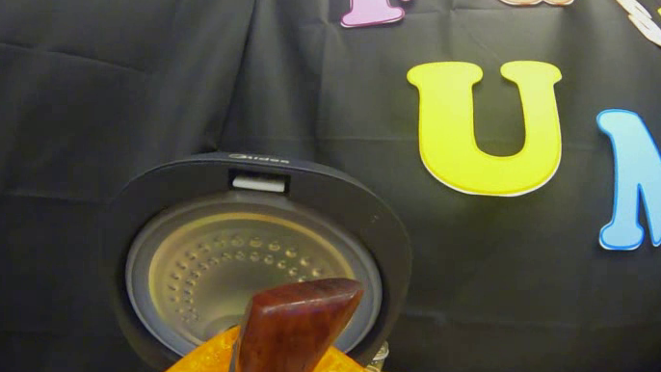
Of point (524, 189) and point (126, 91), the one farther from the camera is point (126, 91).
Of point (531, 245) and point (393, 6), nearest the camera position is point (531, 245).
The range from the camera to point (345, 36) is 0.69 meters.
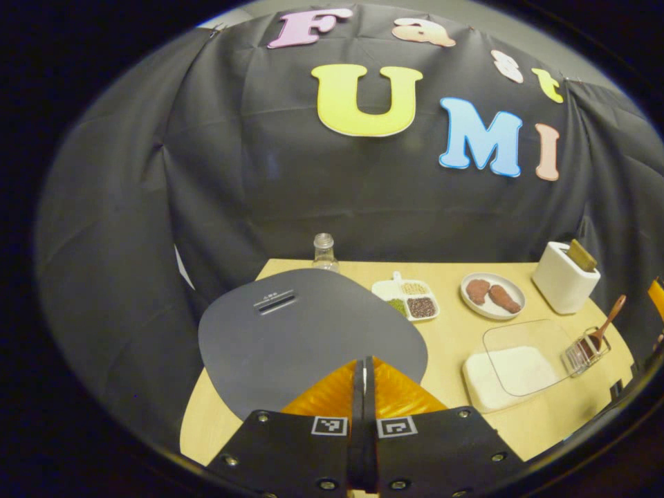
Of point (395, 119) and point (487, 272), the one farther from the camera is point (487, 272).
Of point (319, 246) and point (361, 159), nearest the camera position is point (319, 246).
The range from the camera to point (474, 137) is 0.54 meters.
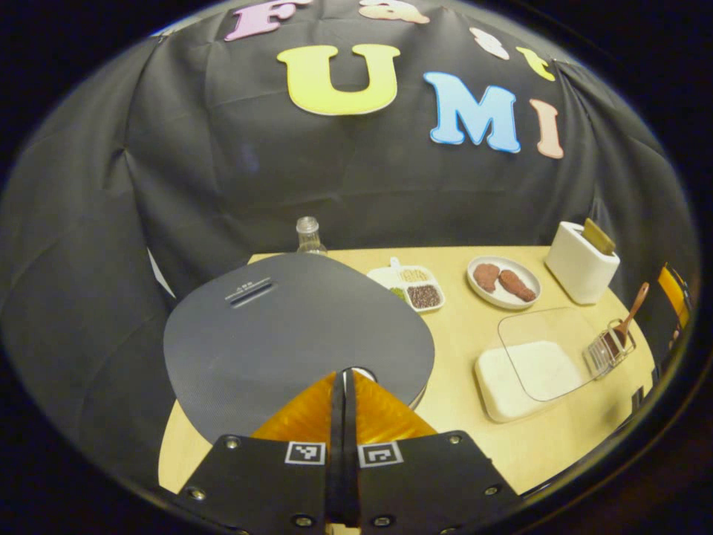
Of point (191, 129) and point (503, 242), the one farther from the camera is point (503, 242).
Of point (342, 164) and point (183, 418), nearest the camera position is point (183, 418).
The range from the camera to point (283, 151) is 0.56 meters.
